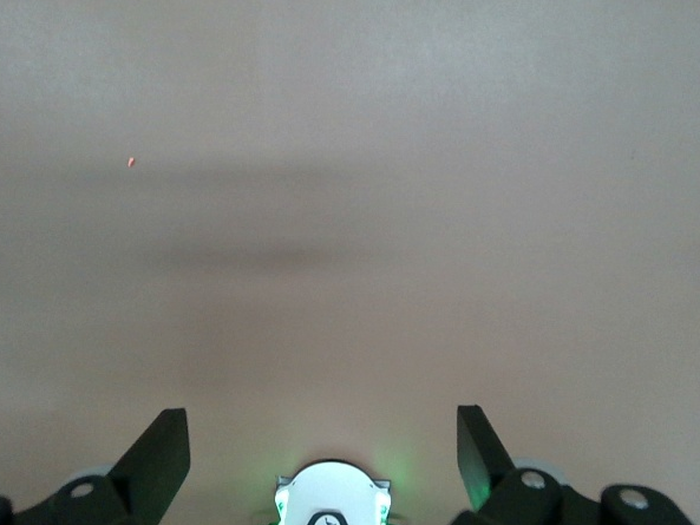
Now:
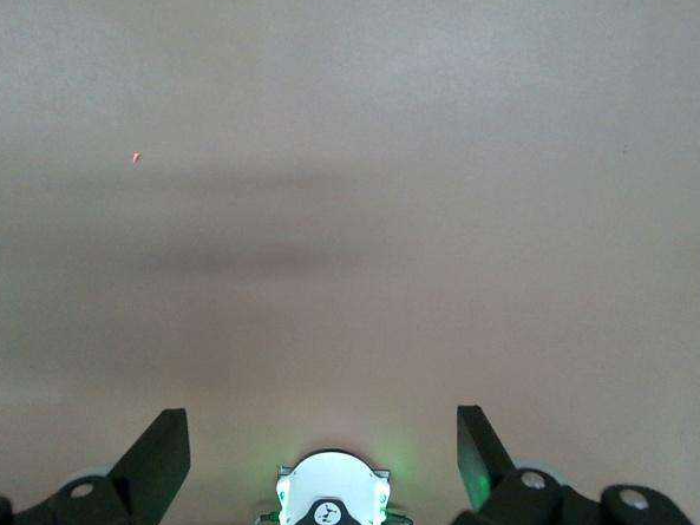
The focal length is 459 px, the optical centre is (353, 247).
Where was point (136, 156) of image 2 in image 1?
[131, 160]
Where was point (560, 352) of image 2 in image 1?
[565, 361]
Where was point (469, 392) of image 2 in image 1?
[471, 401]
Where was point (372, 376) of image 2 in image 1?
[373, 385]
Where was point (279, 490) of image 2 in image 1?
[277, 500]
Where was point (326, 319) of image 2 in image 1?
[326, 327]
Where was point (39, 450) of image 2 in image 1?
[33, 458]
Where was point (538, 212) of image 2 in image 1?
[544, 220]
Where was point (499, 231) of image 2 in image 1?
[504, 239]
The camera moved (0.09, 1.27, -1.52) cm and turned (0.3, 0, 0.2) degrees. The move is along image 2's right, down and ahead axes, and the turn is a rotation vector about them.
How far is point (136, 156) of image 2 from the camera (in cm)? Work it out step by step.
Same point in image 1: (131, 160)
Lens distortion: small
Corrected for the turn = (131, 160) rotated by (-0.3, 0, -0.2) degrees = (131, 163)
Parallax in y = 163 - 156 = 7 px, too small to triangulate
Depth ~ 61.0 cm
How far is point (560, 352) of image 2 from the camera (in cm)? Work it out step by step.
Same point in image 1: (565, 361)
Lens distortion: small
Corrected for the turn = (565, 361) rotated by (-0.3, 0, -0.2) degrees = (566, 363)
Parallax in y = 363 - 352 = 11 px
Pixels from centre = 363 - 247 = 116 px
Depth = (focal length * move down - pixels from centre * move ahead) / parallax = (459 * 1.27 - 116 * (-1.52)) / 11 = (582.93 - (-176.32)) / 11 = 759.25 / 11 = 69.0 cm
